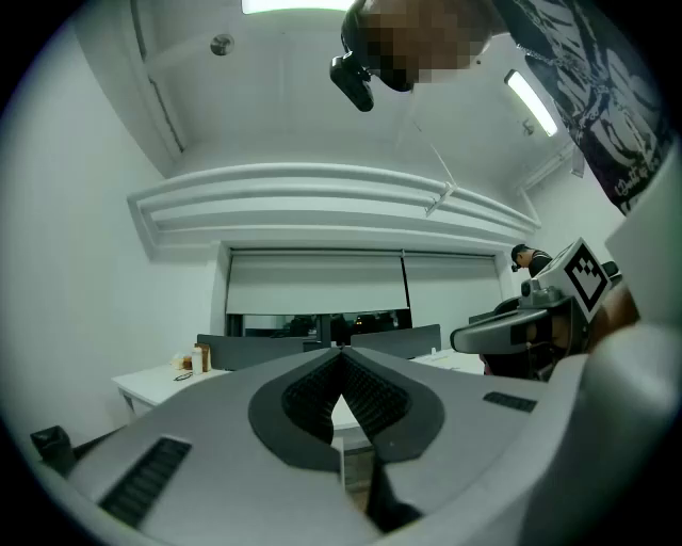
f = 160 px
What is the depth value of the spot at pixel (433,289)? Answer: ~65.8 in
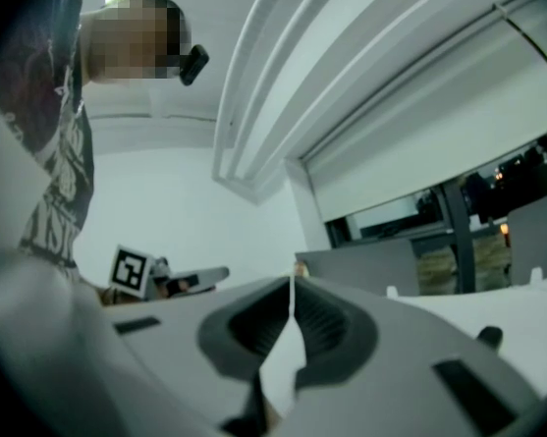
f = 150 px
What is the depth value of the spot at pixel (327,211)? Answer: ~44.4 in
